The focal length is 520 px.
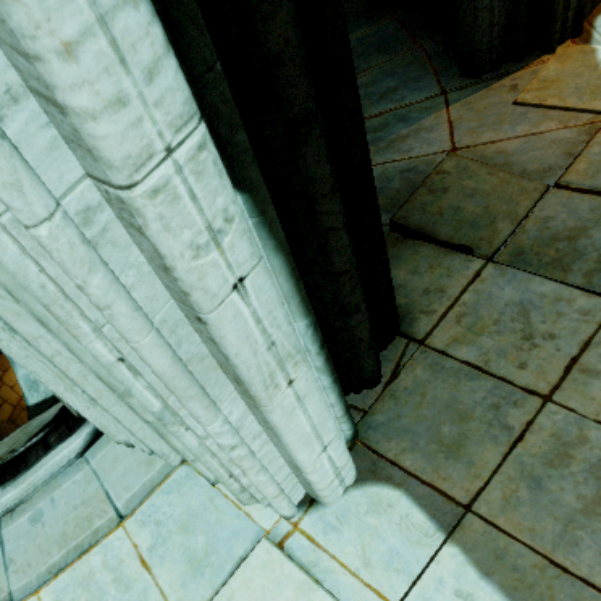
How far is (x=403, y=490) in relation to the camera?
301cm

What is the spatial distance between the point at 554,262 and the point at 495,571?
6.78 feet

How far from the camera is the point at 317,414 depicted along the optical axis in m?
2.43

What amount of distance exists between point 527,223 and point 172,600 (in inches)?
138

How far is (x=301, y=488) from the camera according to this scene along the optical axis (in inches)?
120

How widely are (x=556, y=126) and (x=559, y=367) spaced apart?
2.24 m

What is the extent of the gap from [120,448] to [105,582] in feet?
3.20

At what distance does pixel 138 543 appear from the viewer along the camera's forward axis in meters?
3.13

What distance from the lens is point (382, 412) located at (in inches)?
132

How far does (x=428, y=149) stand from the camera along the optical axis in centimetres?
489

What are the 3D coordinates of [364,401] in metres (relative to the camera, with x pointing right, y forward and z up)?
(0.39, 3.44, -0.68)

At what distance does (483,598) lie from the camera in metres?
2.55

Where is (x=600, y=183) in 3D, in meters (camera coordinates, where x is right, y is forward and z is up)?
(1.99, 4.08, 0.75)

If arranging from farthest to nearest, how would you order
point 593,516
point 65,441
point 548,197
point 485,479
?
point 548,197
point 65,441
point 485,479
point 593,516

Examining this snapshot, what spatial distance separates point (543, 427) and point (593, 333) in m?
0.70

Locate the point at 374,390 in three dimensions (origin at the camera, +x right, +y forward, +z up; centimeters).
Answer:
(46, 348, -61)

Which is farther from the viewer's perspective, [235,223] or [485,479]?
[485,479]

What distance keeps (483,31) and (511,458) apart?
148 inches

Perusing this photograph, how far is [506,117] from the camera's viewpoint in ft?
16.0

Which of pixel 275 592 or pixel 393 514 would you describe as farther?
pixel 393 514

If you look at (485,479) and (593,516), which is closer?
(593,516)

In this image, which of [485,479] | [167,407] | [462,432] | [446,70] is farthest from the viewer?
[446,70]

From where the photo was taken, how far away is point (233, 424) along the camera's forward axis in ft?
7.45
